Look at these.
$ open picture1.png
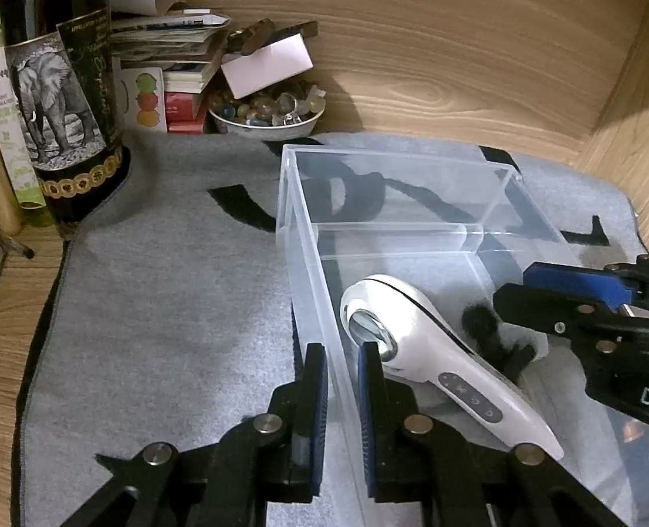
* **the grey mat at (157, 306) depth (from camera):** 0.19 meters
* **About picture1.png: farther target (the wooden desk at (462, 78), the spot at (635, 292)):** the wooden desk at (462, 78)
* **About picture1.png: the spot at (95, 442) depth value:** 0.14 meters
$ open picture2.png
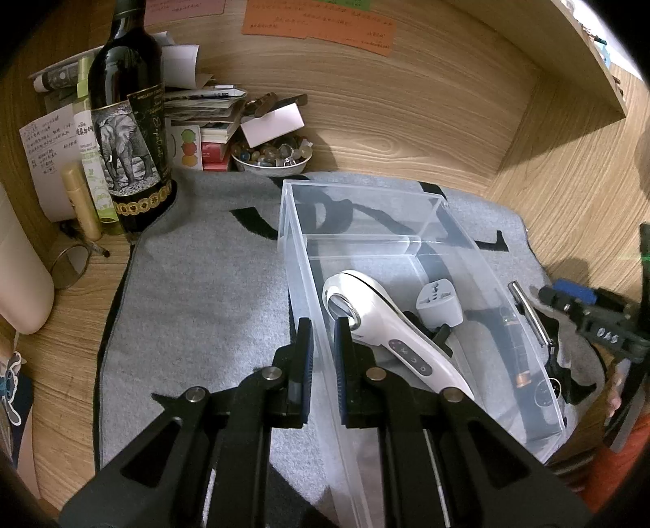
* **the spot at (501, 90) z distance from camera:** 0.28 meters
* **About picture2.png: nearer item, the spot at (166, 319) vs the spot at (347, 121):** the spot at (166, 319)
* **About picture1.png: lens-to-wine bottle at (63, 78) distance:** 0.14 meters
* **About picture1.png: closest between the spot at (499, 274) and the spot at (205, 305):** the spot at (205, 305)
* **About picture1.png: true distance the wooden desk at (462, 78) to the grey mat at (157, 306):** 0.38 meters
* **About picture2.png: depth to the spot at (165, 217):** 0.20 meters
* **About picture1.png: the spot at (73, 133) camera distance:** 0.16 meters
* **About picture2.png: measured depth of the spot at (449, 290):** 0.19 meters
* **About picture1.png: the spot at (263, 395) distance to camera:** 0.17 meters
